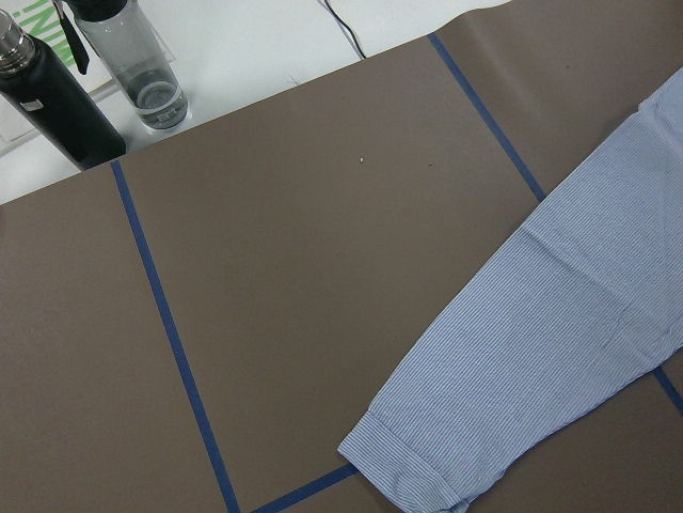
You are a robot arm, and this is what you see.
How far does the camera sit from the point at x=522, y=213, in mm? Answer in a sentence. The point at x=522, y=213 is at a depth of 518 millimeters.
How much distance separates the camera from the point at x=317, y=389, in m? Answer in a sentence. The point at x=317, y=389 lies at roughly 0.465 meters from the camera.
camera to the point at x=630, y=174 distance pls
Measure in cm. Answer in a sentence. The point at x=630, y=174 lies at roughly 52.8 centimeters from the camera.
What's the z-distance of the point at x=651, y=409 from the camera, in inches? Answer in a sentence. The estimated depth of the point at x=651, y=409 from the camera is 17.6 inches.
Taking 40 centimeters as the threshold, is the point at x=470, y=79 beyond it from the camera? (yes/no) Yes.
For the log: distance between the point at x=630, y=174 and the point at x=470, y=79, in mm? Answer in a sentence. The real-world distance between the point at x=630, y=174 and the point at x=470, y=79 is approximately 204 millimeters.
